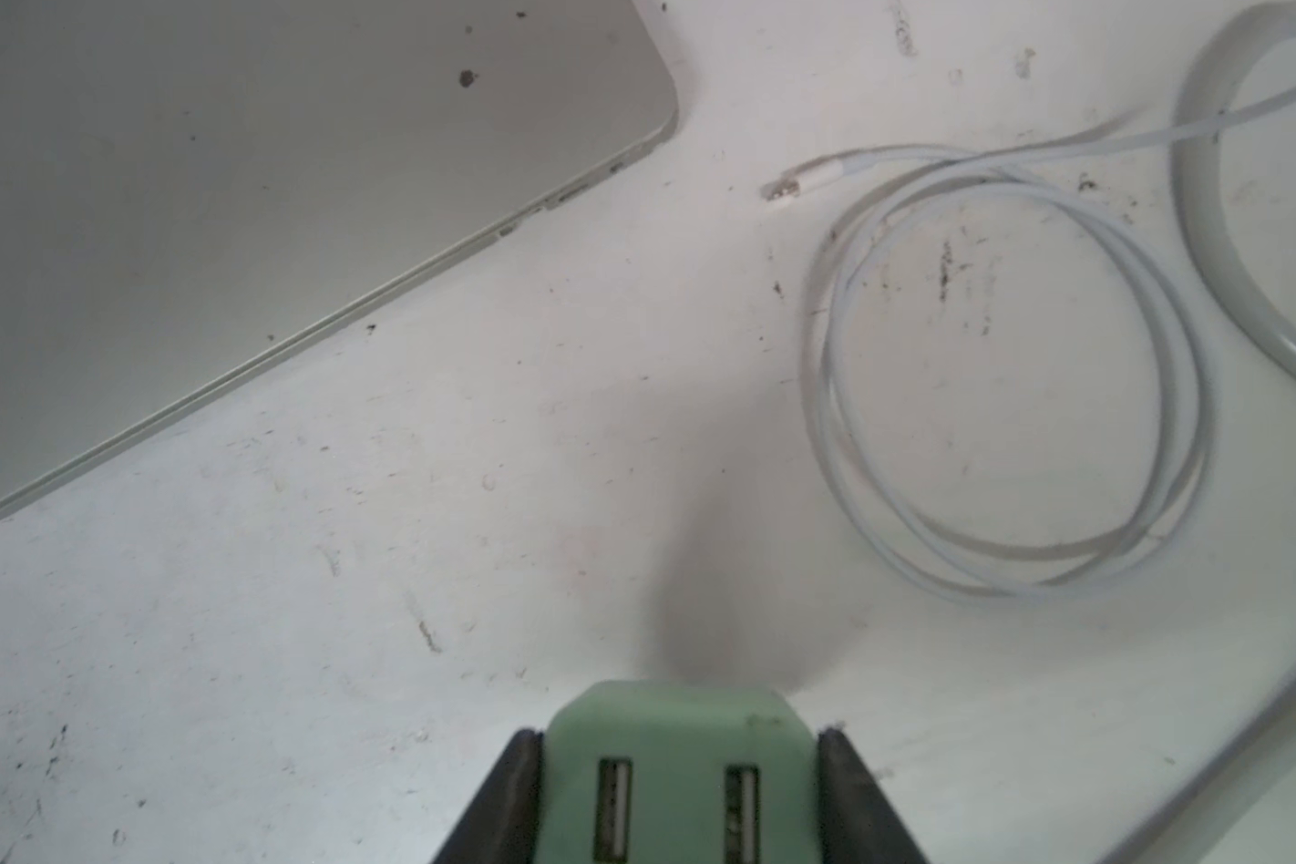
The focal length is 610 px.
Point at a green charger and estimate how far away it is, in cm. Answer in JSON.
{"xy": [678, 836], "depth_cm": 8.2}
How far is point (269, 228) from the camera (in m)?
0.157
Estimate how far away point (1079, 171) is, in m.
0.159
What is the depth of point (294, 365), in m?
0.165
